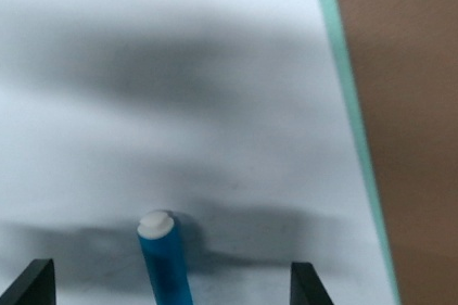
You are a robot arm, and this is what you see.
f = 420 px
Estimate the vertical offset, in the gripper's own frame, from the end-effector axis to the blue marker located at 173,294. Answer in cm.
1.4 cm down
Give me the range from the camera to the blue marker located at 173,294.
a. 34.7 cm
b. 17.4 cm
b
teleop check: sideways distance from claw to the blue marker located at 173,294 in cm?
0.2 cm left
